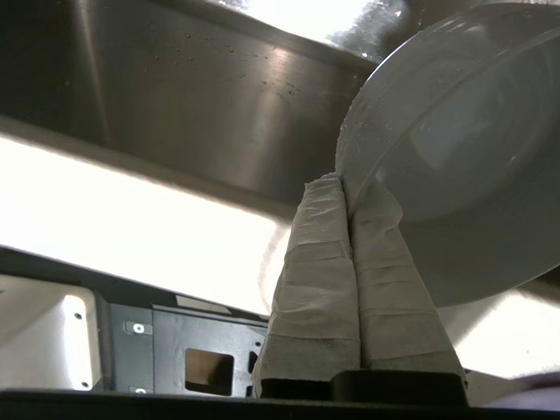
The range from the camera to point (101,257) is 0.25 m.
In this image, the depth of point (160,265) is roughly 0.25 m.
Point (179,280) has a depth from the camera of 0.26 m.
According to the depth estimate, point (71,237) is 0.24 m from the camera.
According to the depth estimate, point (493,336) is 0.26 m from the camera.
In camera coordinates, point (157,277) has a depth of 0.26 m.
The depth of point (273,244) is 0.23 m.
